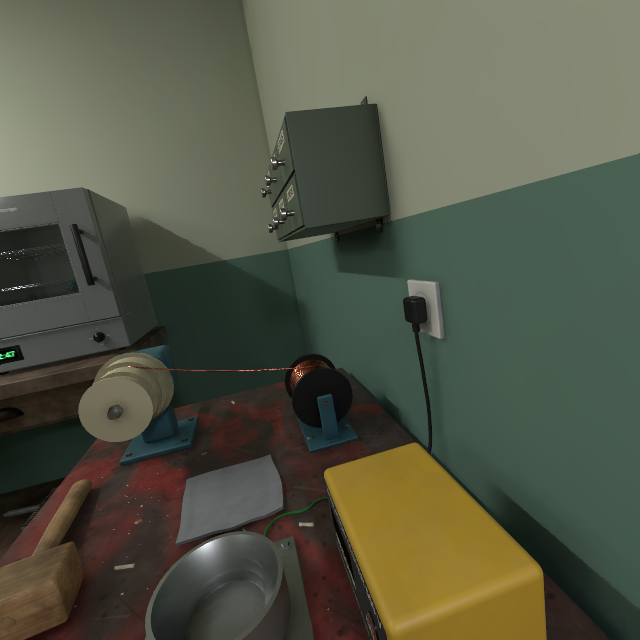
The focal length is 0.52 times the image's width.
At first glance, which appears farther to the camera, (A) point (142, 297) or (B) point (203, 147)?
(B) point (203, 147)

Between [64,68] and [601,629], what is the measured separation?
228.3 cm

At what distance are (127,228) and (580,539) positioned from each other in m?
1.764

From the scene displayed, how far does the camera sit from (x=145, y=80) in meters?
1.586

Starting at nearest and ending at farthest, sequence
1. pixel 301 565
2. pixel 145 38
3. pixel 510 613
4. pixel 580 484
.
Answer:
pixel 510 613
pixel 580 484
pixel 301 565
pixel 145 38

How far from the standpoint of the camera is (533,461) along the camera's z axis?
38.4 centimetres

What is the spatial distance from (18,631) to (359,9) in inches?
37.06

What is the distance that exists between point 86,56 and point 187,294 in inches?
43.49

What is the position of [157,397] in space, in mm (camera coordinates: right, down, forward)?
(-303, 144, 651)

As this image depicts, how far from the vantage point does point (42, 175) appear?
5.105ft

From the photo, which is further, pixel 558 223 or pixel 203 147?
pixel 203 147

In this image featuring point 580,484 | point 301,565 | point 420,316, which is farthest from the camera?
point 420,316

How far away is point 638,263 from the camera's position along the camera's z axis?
24.2cm

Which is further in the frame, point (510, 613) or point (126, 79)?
point (126, 79)

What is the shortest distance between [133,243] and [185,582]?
1.538 m

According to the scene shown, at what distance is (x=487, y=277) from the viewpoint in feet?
1.293

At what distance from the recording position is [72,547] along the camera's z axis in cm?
45.7

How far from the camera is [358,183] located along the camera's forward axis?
0.571m

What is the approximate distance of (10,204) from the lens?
3.705ft

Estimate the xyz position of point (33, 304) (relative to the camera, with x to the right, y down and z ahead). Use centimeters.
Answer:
(-97.3, -5.3, 118.8)

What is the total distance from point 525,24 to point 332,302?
87.7 cm

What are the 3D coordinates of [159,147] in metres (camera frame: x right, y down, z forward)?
(-0.753, -0.810, 1.641)

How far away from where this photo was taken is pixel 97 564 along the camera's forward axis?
0.490 meters
